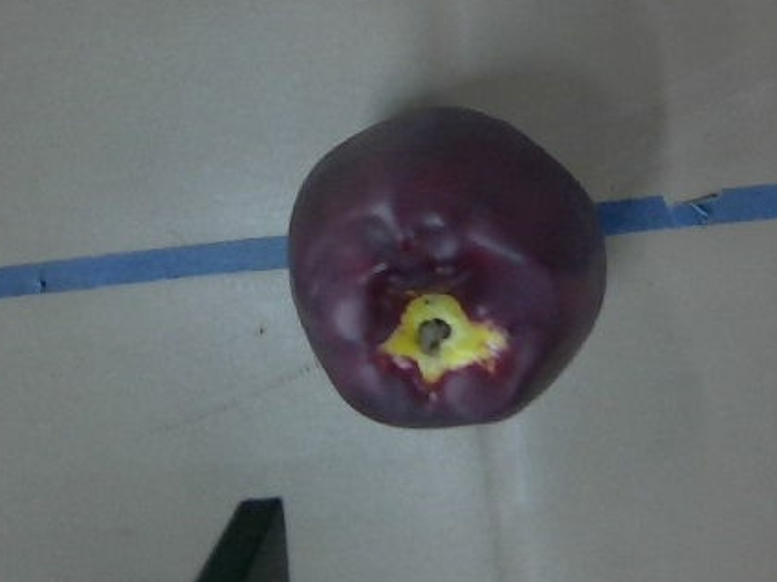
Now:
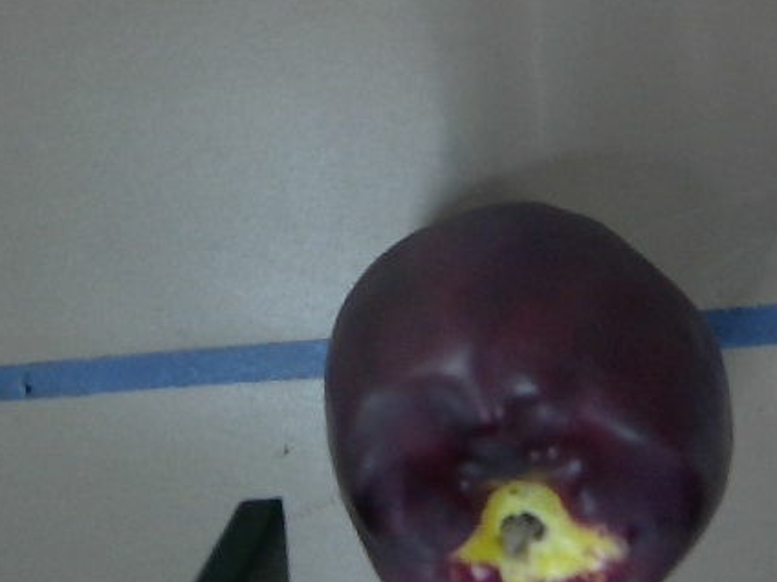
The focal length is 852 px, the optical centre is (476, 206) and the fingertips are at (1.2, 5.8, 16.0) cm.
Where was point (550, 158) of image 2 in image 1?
[473, 78]
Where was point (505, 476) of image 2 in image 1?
[418, 287]
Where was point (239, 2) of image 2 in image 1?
out of view
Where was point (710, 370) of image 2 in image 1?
[583, 226]
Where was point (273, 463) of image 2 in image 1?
[252, 342]
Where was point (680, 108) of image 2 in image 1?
[577, 36]
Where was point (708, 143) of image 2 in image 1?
[600, 64]
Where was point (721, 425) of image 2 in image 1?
[589, 262]
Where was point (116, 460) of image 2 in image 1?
[119, 343]
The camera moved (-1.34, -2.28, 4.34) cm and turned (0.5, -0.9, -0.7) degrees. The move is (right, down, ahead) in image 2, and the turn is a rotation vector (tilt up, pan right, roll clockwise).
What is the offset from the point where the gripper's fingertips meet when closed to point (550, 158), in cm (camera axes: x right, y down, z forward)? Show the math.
Match in image 1: (473, 78)
Lens distortion: small
Corrected for the turn = (473, 78) rotated by (-0.5, 0.9, 0.7) degrees = (488, 86)
Disparity in y = 86 − 158 = -72 px
Pixels from centre = 86 − 206 = -120 px
Depth = (focal length × move down − pixels from centre × move ahead) / disparity = (852 × (-2.28) − (-120) × 4.34) / (-72) = (-1942.56 − (-520.8)) / (-72) = -1421.76 / (-72) = 19.7 cm
Right of the camera = (x − centre x) × depth / focal length = (550 − 476) × 19.7 / 852 = 1.7 cm
Down from the camera = (y − centre y) × depth / focal length = (158 − 206) × 19.7 / 852 = -1.1 cm
Offset = (right, down, depth) − fingertips = (1.7, -1.1, 19.7) − (1.2, 5.8, 16.0) = (0.5, -6.9, 3.7) cm
Would the fingertips close on that exact spot? no
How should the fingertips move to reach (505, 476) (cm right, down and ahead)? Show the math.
Match in image 1: (418, 287)
Lens distortion: small
Corrected for the turn = (418, 287) rotated by (-0.5, 0.9, 0.7) degrees = (430, 294)
Disparity in y = 294 − 476 = -182 px
Pixels from centre = 294 − 206 = 88 px
Depth = (focal length × move down − pixels from centre × move ahead) / disparity = (852 × (-2.28) − 88 × 4.34) / (-182) = (-1942.56 − 381.92) / (-182) = -2324.48 / (-182) = 12.8 cm
Right of the camera = (x − centre x) × depth / focal length = (505 − 476) × 12.8 / 852 = 0.4 cm
Down from the camera = (y − centre y) × depth / focal length = (476 − 206) × 12.8 / 852 = 4.1 cm
Offset = (right, down, depth) − fingertips = (0.4, 4.1, 12.8) − (1.2, 5.8, 16.0) = (-0.8, -1.7, -3.2) cm
Would the fingertips close on that exact spot? no
